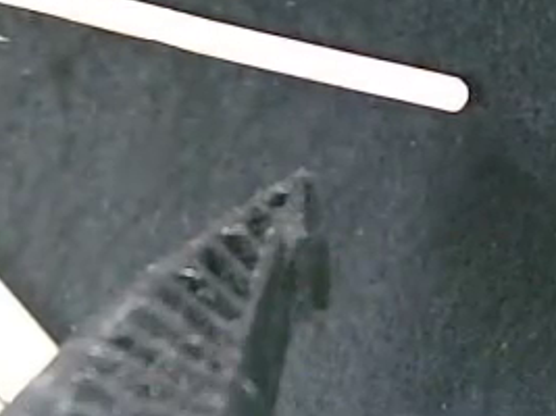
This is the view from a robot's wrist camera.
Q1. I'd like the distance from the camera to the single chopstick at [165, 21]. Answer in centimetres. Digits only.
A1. 16.0

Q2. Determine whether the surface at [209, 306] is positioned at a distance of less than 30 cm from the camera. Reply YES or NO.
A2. YES

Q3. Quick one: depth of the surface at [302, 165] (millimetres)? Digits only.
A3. 157

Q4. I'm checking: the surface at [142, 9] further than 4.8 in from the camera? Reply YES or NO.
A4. YES

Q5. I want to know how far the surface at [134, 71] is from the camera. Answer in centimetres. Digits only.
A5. 16.1

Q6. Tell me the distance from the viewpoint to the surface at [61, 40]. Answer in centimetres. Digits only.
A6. 16.2

